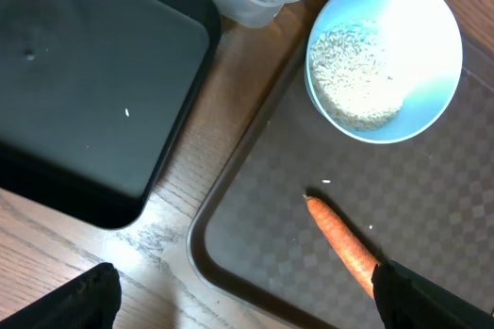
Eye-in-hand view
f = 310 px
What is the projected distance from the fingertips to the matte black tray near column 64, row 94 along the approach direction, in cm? 18.1 cm.
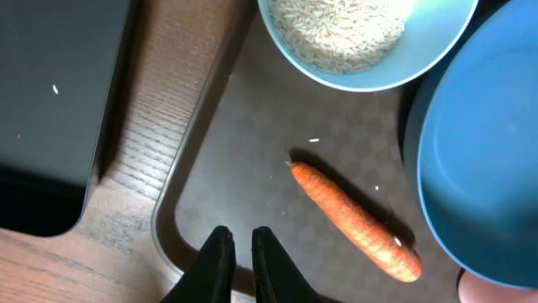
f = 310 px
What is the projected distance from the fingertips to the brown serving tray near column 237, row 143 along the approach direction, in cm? 12.4 cm.
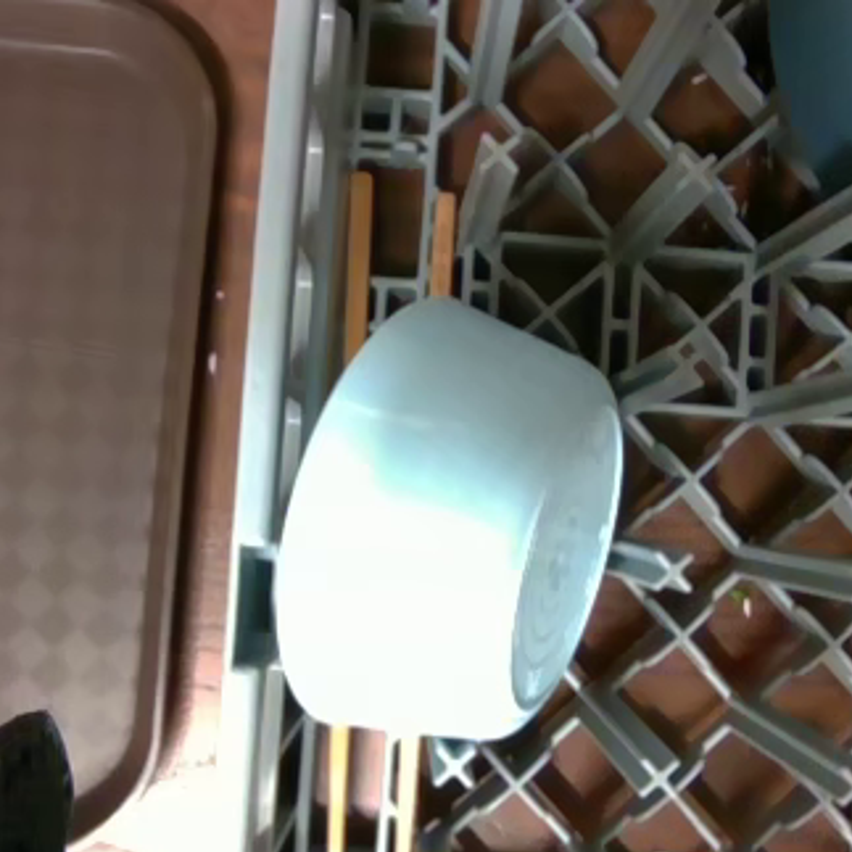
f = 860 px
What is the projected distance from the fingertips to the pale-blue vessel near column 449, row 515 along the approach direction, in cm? 8.8 cm.
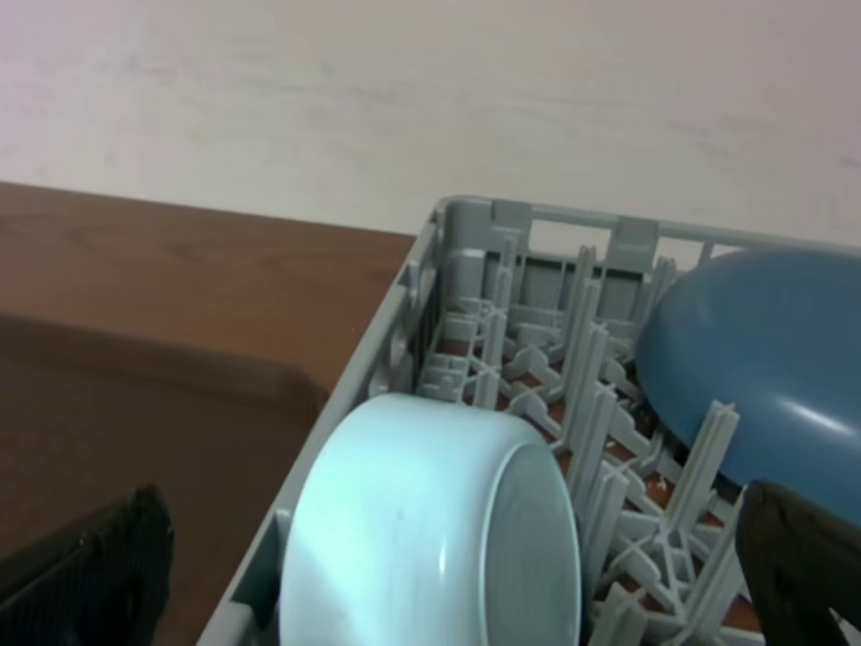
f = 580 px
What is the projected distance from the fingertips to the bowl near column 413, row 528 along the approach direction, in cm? 4.0 cm.
